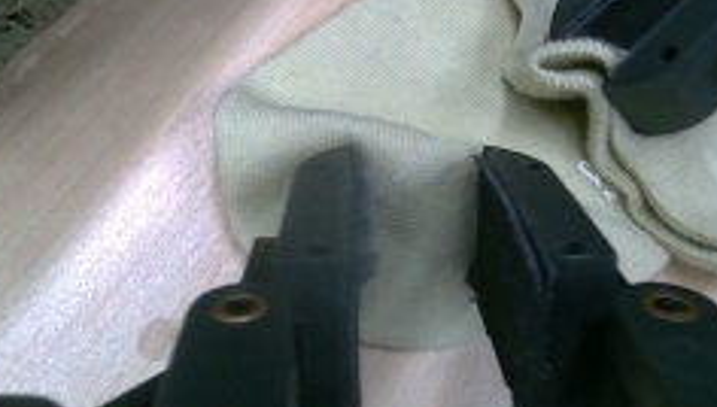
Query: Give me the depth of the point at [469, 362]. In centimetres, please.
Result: 10.9
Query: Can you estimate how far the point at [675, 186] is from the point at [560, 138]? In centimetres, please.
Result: 2.2
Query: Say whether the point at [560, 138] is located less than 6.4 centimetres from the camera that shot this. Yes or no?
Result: No
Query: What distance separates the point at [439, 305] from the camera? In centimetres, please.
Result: 9.7
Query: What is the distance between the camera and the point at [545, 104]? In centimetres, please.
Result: 12.3
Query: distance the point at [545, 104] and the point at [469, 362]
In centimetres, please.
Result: 5.0
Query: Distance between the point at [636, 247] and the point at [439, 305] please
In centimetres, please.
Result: 4.2
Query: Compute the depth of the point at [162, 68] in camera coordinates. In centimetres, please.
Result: 11.8
